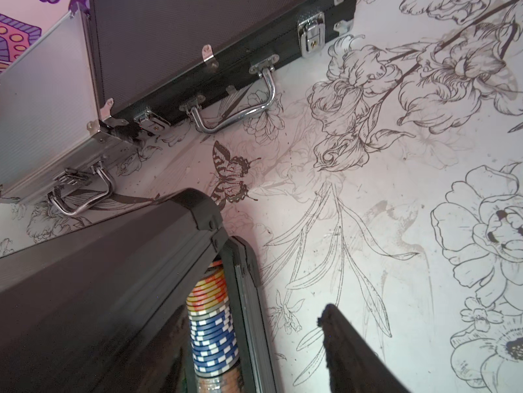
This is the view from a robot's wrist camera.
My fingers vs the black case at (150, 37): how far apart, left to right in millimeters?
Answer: left 123 mm
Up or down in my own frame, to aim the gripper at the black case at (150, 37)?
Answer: up
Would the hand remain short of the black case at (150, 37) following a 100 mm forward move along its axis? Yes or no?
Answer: yes
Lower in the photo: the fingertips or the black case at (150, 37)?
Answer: the fingertips
